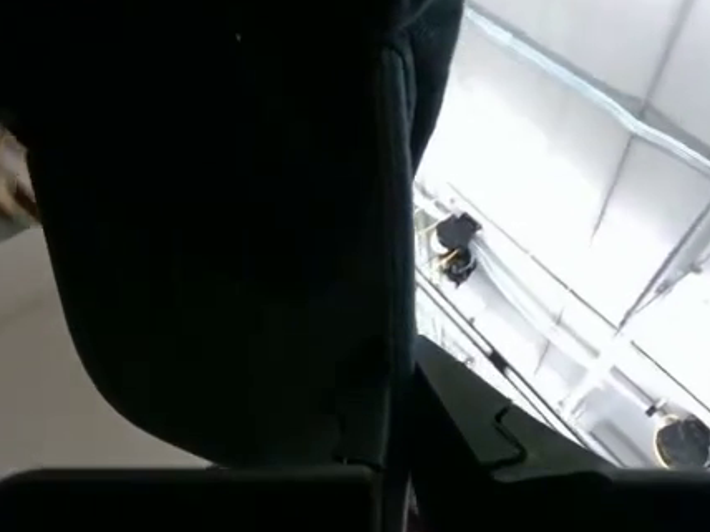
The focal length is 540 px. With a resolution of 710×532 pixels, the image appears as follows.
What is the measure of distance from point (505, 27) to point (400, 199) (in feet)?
9.624

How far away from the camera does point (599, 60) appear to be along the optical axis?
2.336 m

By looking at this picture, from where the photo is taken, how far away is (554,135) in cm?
283.3

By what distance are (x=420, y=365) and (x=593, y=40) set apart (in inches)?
103.66

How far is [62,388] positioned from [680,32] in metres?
2.353

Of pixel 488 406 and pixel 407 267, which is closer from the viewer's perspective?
pixel 488 406

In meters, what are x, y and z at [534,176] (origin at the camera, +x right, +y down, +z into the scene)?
(1.038, -0.517, 3.117)

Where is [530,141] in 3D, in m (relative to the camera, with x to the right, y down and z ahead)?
(0.974, -0.693, 3.007)

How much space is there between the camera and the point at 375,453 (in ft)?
0.205

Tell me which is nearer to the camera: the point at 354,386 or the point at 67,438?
the point at 354,386

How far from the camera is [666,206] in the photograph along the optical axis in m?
2.497

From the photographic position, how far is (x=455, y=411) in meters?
0.071

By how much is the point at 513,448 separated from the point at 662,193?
2.812 m

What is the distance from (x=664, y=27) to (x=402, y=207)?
7.925 ft

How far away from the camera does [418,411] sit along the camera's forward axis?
0.083 metres

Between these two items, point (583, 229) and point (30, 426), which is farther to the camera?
point (583, 229)

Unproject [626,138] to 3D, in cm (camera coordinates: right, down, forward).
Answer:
(124.5, -58.6, 248.2)

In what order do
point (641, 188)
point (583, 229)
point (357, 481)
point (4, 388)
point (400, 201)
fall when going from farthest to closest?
point (583, 229) > point (641, 188) > point (4, 388) > point (400, 201) > point (357, 481)

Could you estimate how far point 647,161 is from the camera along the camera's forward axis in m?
2.462

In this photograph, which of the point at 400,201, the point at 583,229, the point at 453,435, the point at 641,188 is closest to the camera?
the point at 453,435

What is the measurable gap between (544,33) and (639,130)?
0.643 m

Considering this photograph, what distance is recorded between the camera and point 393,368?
0.285 ft

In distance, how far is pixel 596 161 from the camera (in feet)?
8.850
